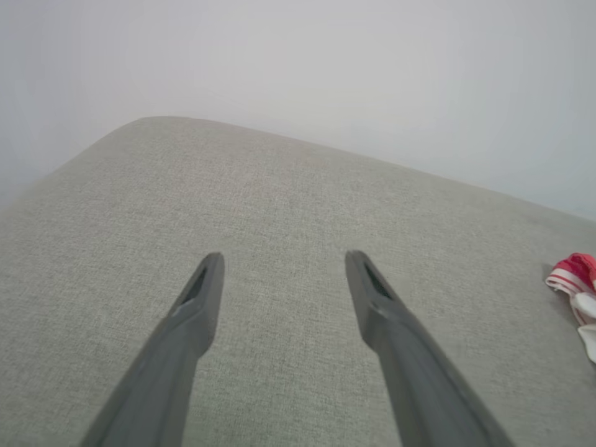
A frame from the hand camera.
Relative to the camera, the spot at pixel 211,401 sits at a depth of 17 cm.
The spot at pixel 524,214 sits 36 cm from the camera.
The 3D distance between the spot at pixel 211,401 and the spot at pixel 32,200 comes to 24 cm.
Seen from the camera, the spot at pixel 432,134 lies at a depth of 61 cm.
A string stretched from the spot at pixel 532,167 to the spot at pixel 516,105 would measure 15 cm.
